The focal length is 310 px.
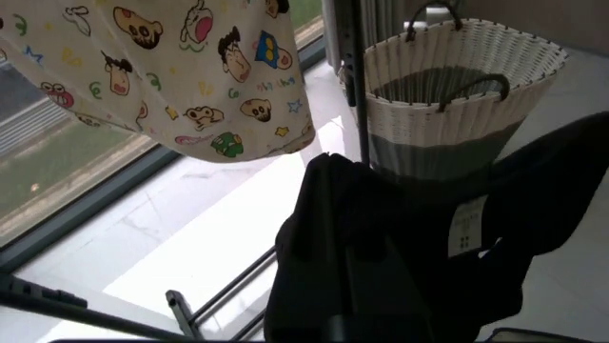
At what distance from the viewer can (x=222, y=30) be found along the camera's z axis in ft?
1.110

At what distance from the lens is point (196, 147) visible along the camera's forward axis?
484 millimetres

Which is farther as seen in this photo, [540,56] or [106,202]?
[106,202]

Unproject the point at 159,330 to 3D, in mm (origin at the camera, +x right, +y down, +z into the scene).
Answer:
(-356, 389, 767)

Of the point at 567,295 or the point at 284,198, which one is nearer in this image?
the point at 567,295

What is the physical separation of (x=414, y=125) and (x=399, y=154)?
0.132 m

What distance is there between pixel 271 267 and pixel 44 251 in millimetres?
960

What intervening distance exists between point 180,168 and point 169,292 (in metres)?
0.556

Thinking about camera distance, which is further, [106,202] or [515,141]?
[106,202]

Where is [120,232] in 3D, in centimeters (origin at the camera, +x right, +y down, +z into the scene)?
(-72.3, 23.5, 122.4)

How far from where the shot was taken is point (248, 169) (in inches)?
50.60

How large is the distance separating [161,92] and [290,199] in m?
0.808

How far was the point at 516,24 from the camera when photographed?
1408 mm

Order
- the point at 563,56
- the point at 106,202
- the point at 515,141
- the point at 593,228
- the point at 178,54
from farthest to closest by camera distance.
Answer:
the point at 106,202 > the point at 515,141 > the point at 593,228 > the point at 563,56 > the point at 178,54

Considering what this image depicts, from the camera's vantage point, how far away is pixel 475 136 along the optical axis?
30.08 inches

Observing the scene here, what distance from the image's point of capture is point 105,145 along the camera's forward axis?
1.254m

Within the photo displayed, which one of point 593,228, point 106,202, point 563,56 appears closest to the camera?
point 563,56

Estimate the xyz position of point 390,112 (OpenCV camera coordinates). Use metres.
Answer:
(0.208, -0.143, 0.728)

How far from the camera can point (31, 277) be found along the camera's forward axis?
117.5 centimetres

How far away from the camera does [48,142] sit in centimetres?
112.7

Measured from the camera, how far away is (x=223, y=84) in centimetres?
37.5

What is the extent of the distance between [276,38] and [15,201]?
1.351 metres

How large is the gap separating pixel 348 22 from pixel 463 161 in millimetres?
500
